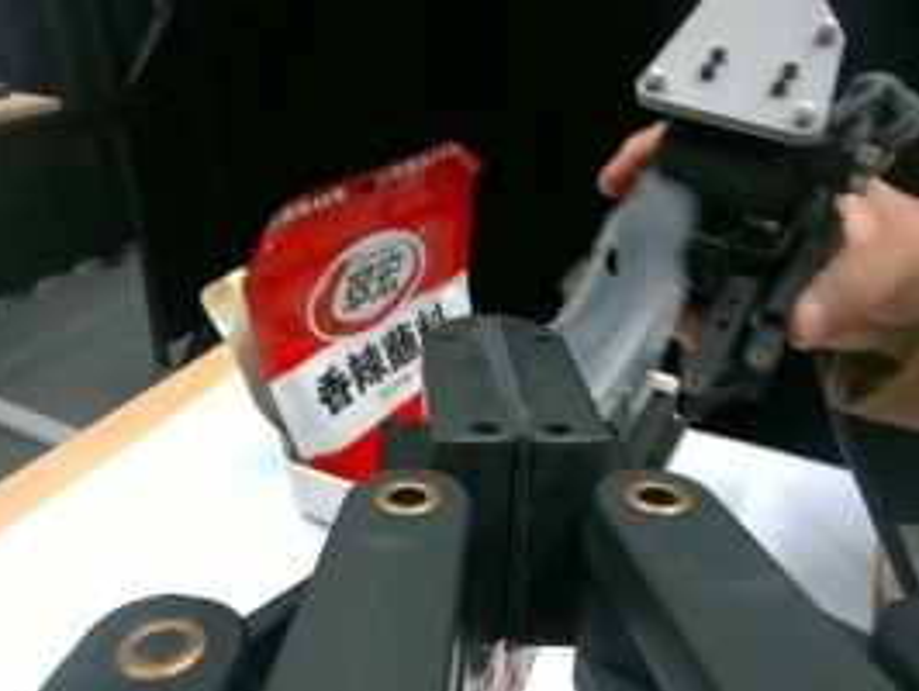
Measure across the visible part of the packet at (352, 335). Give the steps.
Actual size ≈ 18.0 cm
Endpoints: (343, 478), (364, 175)
Apparent size = √((364 - 343)² + (478 - 175)²) = 304 px
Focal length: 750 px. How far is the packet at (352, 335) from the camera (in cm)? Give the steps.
Depth = focal length × actual size / apparent size = 750 × 18.0 / 304 = 44.4 cm
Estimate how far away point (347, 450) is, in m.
0.459
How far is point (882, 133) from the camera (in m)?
0.261
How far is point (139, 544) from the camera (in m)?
0.478
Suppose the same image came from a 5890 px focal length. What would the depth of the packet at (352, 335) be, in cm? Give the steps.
Depth = focal length × actual size / apparent size = 5890 × 18.0 / 304 = 348.8 cm
